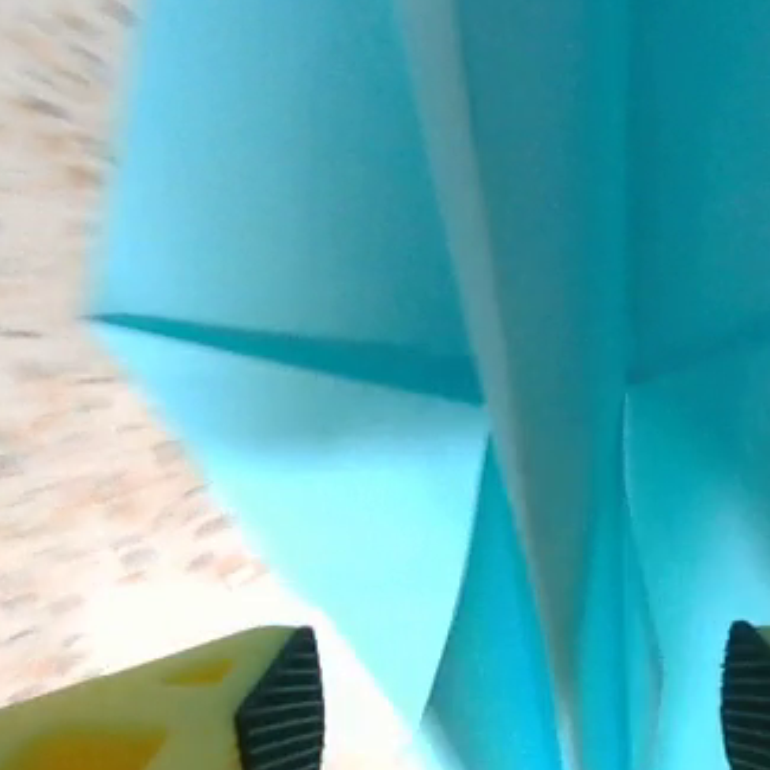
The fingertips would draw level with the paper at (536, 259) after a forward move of 1.6 inches.
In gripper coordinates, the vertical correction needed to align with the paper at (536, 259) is 1.1 inches up.
